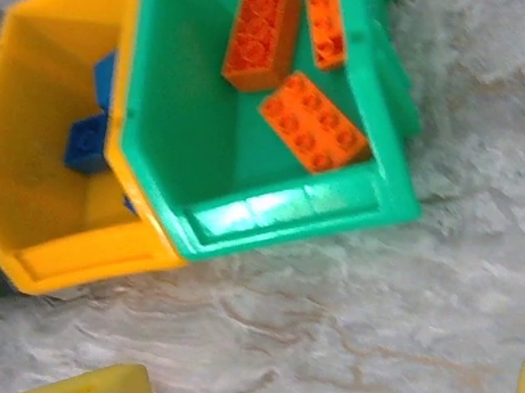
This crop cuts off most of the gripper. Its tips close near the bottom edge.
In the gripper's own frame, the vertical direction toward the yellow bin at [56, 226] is down.
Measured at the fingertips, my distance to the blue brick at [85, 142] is 30.4 centimeters.
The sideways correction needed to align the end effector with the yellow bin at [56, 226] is 17.1 centimeters to the left.
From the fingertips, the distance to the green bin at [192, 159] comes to 19.0 centimeters.
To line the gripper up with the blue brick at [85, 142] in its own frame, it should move 16.1 centimeters to the left and 4.5 centimeters down.
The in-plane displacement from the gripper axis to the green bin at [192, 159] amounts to 7.0 centimeters to the left and 2.6 centimeters down.
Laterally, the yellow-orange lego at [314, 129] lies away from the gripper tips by 0.8 centimeters to the left.
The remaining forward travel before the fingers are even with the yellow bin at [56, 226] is 21.4 centimeters.
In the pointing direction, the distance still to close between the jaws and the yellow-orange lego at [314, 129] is 17.9 centimeters.
